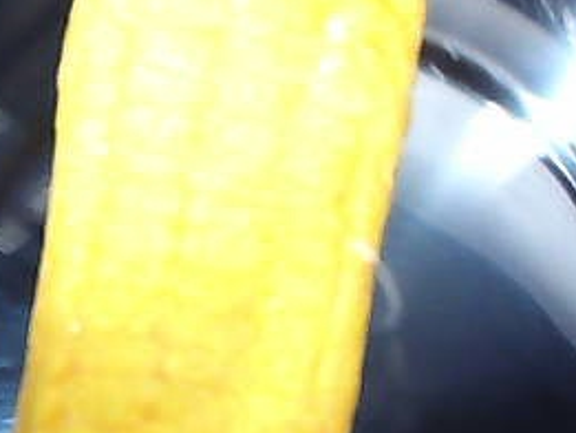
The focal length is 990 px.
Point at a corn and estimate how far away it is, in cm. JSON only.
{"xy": [239, 62], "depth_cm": 9.7}
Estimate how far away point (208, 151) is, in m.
0.096
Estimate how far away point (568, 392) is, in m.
0.192
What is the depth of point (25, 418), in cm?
9.9
